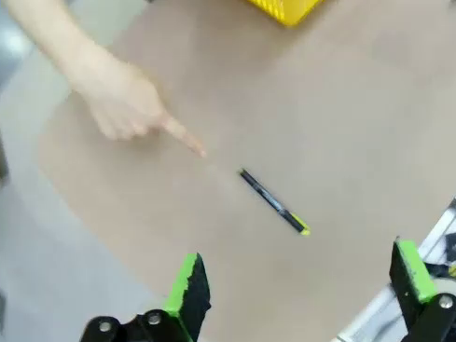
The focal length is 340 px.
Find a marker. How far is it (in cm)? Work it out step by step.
Location: (297, 223)
Edges: (240, 171), (309, 234)
Apparent span = √((309 − 240)² + (234 − 171)²) = 93 px
Actual span ≈ 13.4 cm
Depth = focal length × actual span ÷ apparent span = 340 × 13.4 ÷ 93 = 49.0 cm
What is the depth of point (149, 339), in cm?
8.6
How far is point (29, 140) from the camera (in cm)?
136.3
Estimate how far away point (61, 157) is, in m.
0.48
